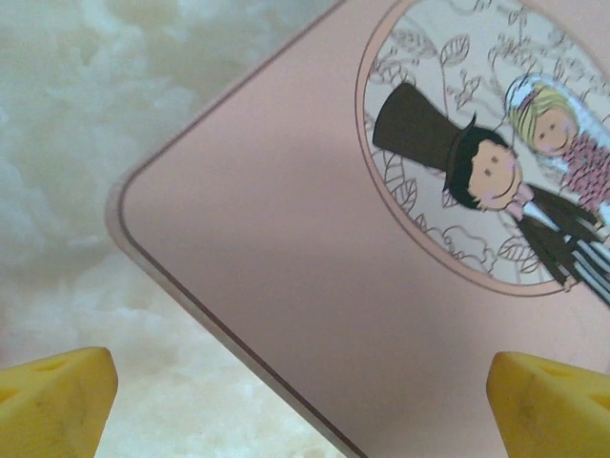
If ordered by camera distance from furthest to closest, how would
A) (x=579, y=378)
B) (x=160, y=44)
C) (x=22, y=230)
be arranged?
1. (x=160, y=44)
2. (x=22, y=230)
3. (x=579, y=378)

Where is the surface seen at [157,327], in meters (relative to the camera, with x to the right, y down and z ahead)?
(-0.066, 0.044, 0.174)

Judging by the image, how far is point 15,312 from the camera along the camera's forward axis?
0.533 feet

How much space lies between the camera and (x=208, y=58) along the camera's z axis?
206 mm

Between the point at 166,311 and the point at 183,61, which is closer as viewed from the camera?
the point at 166,311

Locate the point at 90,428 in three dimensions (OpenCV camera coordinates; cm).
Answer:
(-4.8, 4.5, 8.5)

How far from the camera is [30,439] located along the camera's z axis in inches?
2.64

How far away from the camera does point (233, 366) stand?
0.584 ft

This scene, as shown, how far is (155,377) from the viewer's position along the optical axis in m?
0.170

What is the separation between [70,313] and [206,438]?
8.4cm

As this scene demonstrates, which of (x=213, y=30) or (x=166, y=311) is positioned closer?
(x=166, y=311)

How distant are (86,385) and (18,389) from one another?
1.4cm

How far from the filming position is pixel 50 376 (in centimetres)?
7.5

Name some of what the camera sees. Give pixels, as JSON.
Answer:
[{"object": "pink box", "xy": [315, 286]}]

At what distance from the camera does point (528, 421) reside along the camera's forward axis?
0.079m

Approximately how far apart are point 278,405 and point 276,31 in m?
0.206

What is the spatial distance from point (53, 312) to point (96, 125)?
0.092m

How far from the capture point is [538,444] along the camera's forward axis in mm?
76
